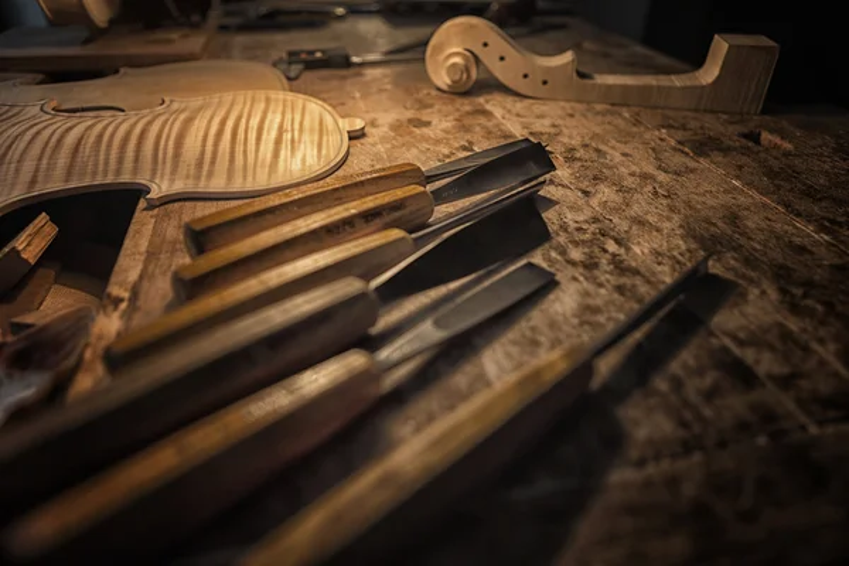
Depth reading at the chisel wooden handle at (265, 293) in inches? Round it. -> 9 inches
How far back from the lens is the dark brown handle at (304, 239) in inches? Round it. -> 11 inches
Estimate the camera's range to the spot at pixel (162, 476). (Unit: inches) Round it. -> 7 inches
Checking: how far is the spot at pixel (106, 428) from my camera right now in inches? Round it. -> 7 inches
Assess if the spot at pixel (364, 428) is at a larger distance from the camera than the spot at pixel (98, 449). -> yes
